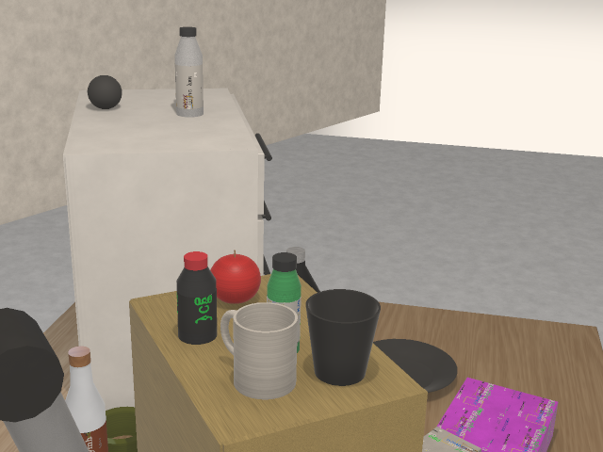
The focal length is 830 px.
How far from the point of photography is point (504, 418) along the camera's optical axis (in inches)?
52.38

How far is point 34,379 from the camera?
802mm

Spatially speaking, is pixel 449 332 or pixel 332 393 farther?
pixel 449 332

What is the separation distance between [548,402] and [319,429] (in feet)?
1.973

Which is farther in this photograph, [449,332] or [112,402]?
[449,332]

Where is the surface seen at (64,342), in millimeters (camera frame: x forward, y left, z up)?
(1657, 471, -231)

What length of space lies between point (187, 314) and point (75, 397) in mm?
257

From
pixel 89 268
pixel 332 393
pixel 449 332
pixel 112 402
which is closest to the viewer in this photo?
pixel 332 393

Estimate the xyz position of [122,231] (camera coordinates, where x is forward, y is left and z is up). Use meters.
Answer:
(1.319, 0.282, -0.008)

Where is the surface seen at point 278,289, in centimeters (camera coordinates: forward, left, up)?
(101.1, 2.8, -7.7)

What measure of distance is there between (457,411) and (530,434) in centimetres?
12.0

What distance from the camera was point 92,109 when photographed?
1527 millimetres

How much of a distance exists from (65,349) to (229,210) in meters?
0.524

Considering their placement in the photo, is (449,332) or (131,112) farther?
(449,332)

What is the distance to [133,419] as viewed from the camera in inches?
53.71

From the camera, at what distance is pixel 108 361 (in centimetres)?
139.8

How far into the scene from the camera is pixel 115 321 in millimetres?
1374

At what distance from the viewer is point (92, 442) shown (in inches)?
47.33

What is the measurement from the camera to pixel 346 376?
97.7 centimetres

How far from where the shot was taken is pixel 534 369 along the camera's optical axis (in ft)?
5.261

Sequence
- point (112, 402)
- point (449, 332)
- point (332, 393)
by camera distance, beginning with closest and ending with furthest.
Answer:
point (332, 393), point (112, 402), point (449, 332)

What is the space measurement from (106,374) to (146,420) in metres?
0.252

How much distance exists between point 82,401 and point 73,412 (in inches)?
0.80
